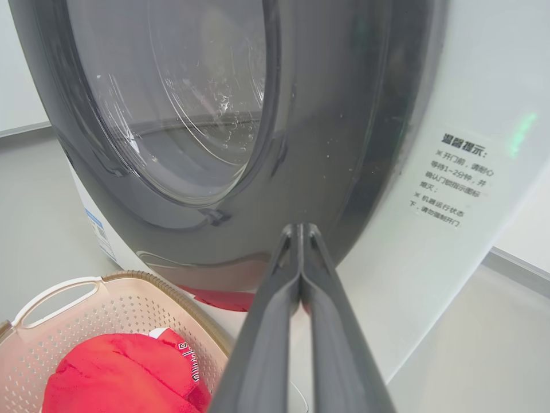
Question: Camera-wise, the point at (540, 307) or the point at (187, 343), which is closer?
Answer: The point at (187, 343).

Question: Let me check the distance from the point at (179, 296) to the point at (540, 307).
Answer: Approximately 84.0 centimeters.

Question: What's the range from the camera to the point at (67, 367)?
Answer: Approximately 34.7 centimeters.

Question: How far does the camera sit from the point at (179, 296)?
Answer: Approximately 37.2 centimeters.

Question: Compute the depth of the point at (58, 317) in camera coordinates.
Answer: Approximately 38.8 centimeters.

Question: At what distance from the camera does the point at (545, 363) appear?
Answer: Approximately 58.9 centimeters.

